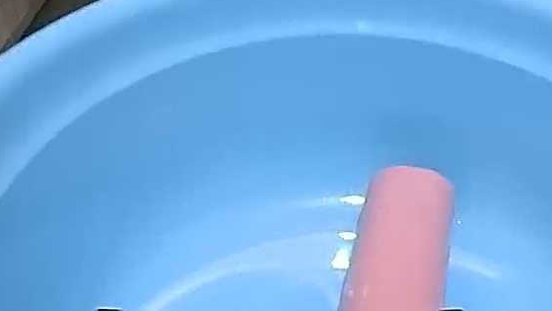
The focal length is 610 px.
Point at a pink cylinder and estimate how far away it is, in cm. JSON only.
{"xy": [392, 295], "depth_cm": 19.4}
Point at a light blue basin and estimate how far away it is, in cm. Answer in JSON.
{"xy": [173, 157], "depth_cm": 22.4}
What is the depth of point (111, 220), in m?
0.210
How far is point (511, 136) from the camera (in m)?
0.222
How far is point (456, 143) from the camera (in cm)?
23.4
